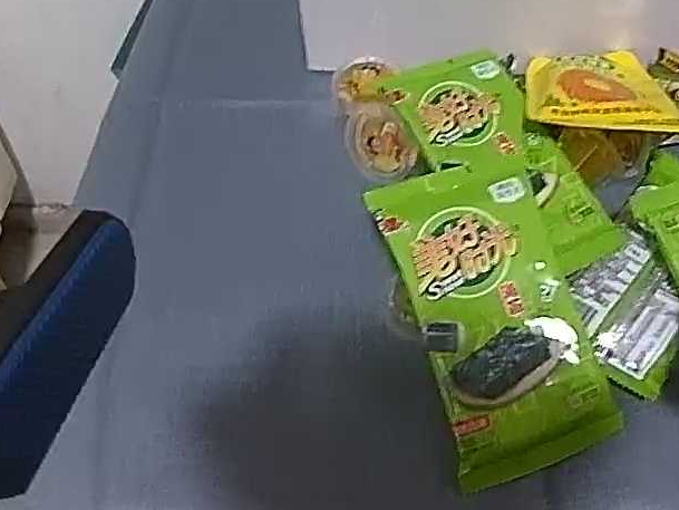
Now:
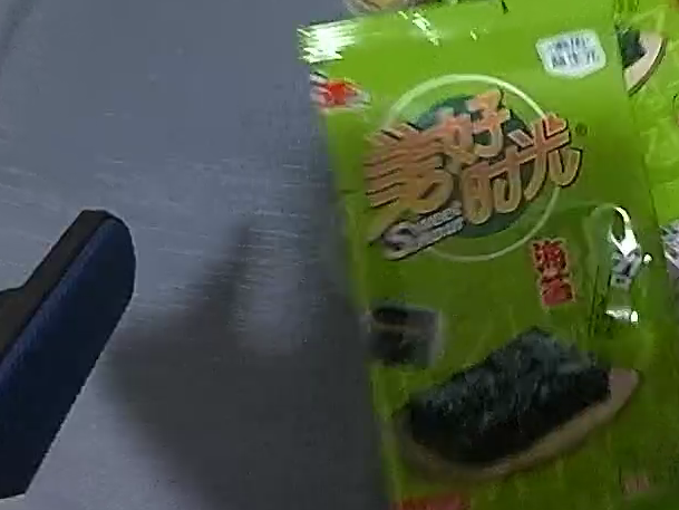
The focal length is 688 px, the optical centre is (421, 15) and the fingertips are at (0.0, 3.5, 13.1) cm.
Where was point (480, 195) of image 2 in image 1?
[470, 265]
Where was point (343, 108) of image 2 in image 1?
[395, 231]
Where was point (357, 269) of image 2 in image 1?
[416, 307]
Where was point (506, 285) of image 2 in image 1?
[489, 308]
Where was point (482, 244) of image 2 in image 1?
[475, 289]
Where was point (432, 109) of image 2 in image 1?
[440, 226]
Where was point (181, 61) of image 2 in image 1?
[265, 219]
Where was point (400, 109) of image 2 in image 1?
[425, 228]
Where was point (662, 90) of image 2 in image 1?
[559, 203]
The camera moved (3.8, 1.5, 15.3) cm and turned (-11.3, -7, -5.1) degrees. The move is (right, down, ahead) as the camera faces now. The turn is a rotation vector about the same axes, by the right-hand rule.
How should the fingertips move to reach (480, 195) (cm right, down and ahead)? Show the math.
Same point in image 1: (470, 265)
Lens distortion: too large to triangulate
Estimated depth ≈ 14.6 cm
Right of the camera = (x − centre x) × depth / focal length = (480 − 421) × 14.6 / 688 = 1.3 cm
Down from the camera = (y − centre y) × depth / focal length = (195 − 15) × 14.6 / 688 = 3.8 cm
Offset = (right, down, depth) − fingertips = (1.3, 3.8, 14.6) − (0.0, 3.5, 13.1) = (1.3, 0.3, 1.5) cm
If I closed now, would that point be between the fingertips? maybe
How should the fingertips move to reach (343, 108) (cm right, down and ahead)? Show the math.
Same point in image 1: (395, 231)
Lens distortion: small
Corrected for the turn = (395, 231) rotated by (11.3, 7, 5.1) degrees = (466, 90)
Disparity in x = 466 − 343 = 123 px
Pixels from centre = 466 − 421 = 45 px
Depth = (focal length × move right − pixels from centre × move ahead) / disparity = (688 × 3.8 − 45 × 15.3) / 123 = (2614.4 − 688.5) / 123 = 1925.9 / 123 = 15.7 cm
Right of the camera = (x − centre x) × depth / focal length = (343 − 421) × 15.7 / 688 = -1.8 cm
Down from the camera = (y − centre y) × depth / focal length = (108 − 15) × 15.7 / 688 = 2.1 cm
Offset = (right, down, depth) − fingertips = (-1.8, 2.1, 15.7) − (0.0, 3.5, 13.1) = (-1.8, -1.4, 2.6) cm
If I closed now, would that point be between the fingertips? no
